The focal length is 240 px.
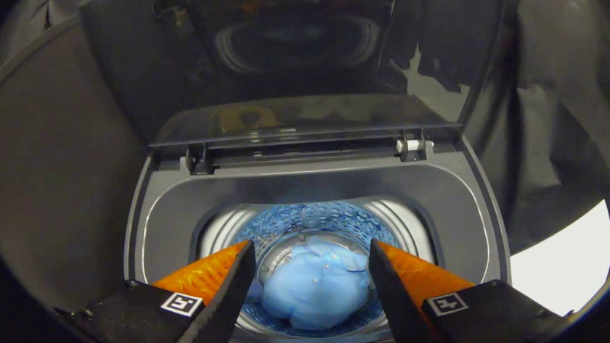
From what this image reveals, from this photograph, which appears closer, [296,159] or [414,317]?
[414,317]

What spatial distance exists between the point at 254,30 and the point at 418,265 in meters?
0.203

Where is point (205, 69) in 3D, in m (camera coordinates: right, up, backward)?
(-0.083, 0.094, -0.165)

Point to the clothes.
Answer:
(318, 294)

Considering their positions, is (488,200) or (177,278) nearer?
(177,278)

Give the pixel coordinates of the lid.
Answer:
[297, 35]

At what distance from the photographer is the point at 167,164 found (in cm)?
23.2

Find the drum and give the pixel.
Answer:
(311, 223)

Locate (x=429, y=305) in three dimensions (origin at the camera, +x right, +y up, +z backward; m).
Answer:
(0.046, -0.060, -0.067)

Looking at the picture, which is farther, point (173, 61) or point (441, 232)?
point (441, 232)

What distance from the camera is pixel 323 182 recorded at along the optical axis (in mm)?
220

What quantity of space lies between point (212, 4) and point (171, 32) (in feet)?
0.141

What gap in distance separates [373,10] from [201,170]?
0.710 ft

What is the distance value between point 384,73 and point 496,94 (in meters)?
0.828

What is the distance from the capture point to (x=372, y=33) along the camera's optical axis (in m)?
0.144

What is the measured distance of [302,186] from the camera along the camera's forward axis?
0.224 meters

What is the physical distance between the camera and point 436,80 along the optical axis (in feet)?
0.588

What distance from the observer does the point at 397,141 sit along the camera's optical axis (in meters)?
0.228

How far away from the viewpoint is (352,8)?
12.5 cm

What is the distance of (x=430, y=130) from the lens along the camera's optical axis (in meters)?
0.228
